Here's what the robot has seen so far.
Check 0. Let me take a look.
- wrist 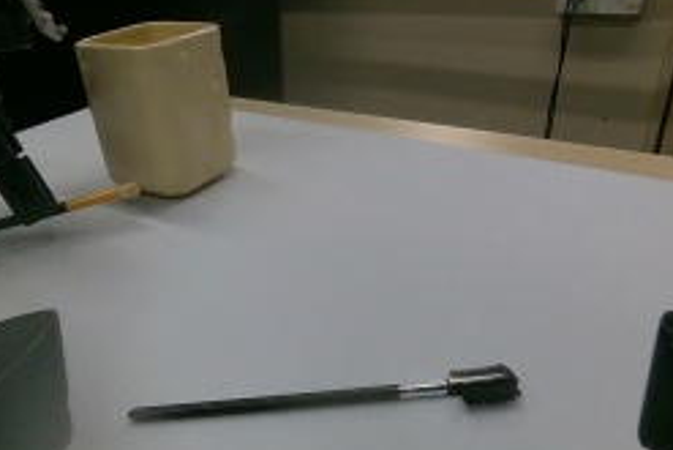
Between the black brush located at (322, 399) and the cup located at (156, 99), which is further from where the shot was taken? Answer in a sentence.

Seen from the camera, of the cup located at (156, 99) and the black brush located at (322, 399) the further one is the cup.

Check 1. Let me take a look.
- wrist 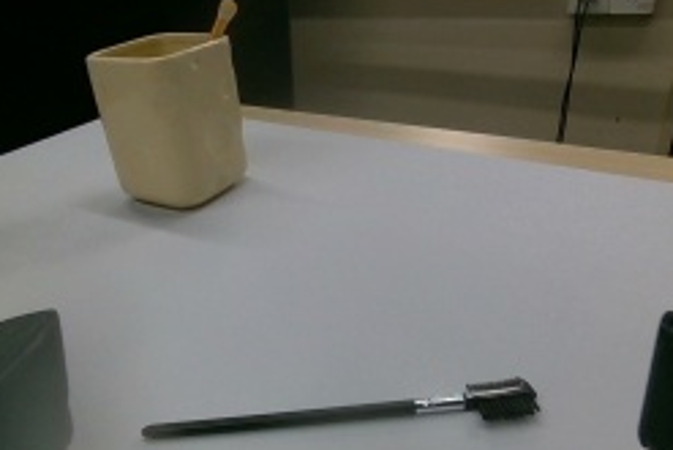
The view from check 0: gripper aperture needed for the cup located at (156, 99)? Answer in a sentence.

The breadth of the cup located at (156, 99) is about 9.6 cm.

